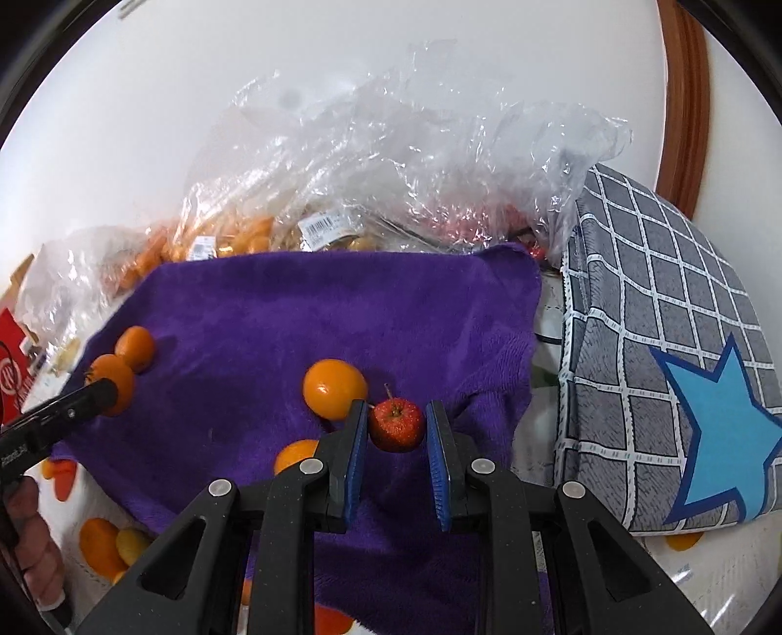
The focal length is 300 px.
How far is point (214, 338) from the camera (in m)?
0.209
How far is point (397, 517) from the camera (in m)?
0.113
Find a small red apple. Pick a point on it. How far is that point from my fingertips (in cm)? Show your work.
Where the fingertips would meet: at (399, 415), depth: about 12.9 cm
Small red apple: at (396, 425), depth: about 10.4 cm
Forward = object depth - fingertip depth = 10.4 - 12.9 = -2.5 cm
Right of the fingertips: about -0.1 cm
Down from the fingertips: about -0.3 cm
Total distance = sqrt(forward^2 + right^2 + down^2) = sqrt((-2.5)^2 + (-0.1)^2 + (-0.3)^2) = 2.5 cm
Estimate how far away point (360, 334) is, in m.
0.202
